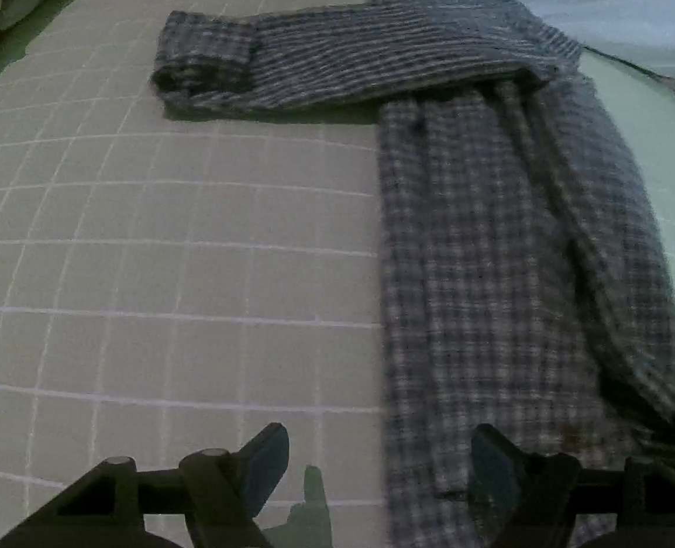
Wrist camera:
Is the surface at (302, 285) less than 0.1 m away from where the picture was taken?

nope

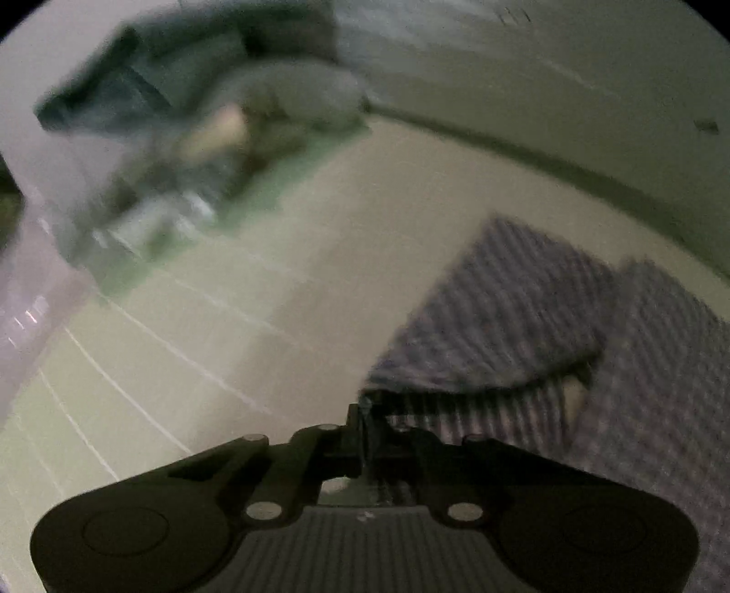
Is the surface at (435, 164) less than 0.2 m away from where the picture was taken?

nope

